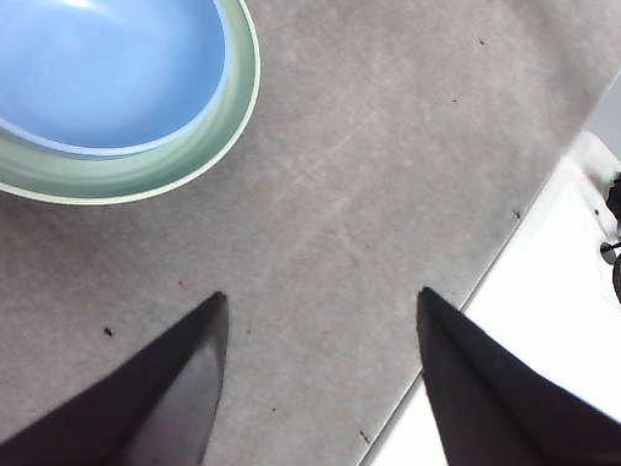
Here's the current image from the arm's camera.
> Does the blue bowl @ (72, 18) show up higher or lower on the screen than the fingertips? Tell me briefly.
In the picture, the blue bowl @ (72, 18) appears higher than the fingertips.
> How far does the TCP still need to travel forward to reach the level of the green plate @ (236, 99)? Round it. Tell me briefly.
Roughly 8 inches.
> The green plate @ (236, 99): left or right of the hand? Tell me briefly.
Hmm, left.
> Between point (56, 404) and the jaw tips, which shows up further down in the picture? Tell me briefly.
In the picture, point (56, 404) appears further down.
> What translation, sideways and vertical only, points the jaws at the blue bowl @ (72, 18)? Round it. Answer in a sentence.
Jog 6 inches left and 2 inches up.
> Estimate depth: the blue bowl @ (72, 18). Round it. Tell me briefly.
12 inches or so.
